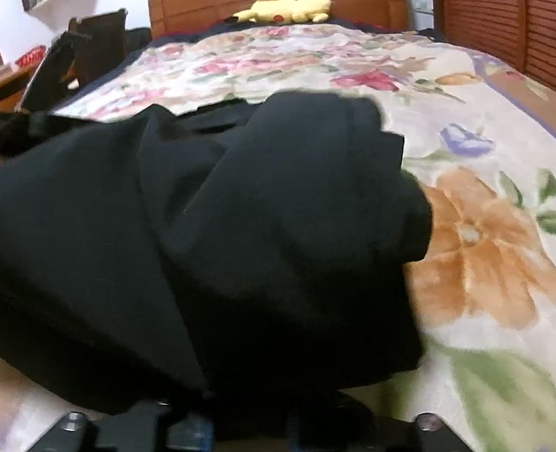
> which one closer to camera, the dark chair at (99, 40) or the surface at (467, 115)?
the surface at (467, 115)
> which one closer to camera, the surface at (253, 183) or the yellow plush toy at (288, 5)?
the surface at (253, 183)
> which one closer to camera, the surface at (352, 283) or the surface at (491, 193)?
the surface at (352, 283)
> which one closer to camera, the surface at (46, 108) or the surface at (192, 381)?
the surface at (192, 381)
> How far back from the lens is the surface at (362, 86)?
~18.8 inches
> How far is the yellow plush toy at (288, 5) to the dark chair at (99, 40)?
~36.1 inches
